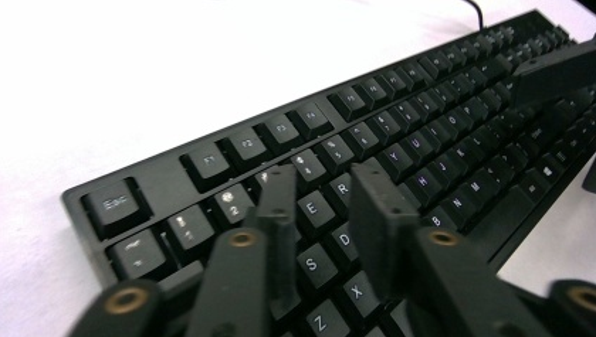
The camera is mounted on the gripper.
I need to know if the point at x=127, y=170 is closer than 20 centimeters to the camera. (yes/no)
Yes
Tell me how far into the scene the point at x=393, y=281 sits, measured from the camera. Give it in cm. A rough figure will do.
8 centimeters, roughly.
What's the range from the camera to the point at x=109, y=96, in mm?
About 156 millimeters from the camera.
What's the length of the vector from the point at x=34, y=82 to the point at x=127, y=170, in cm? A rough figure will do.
approx 8 centimeters
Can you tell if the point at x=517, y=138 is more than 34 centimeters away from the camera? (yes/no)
No
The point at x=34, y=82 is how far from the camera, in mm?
Approximately 148 millimeters.
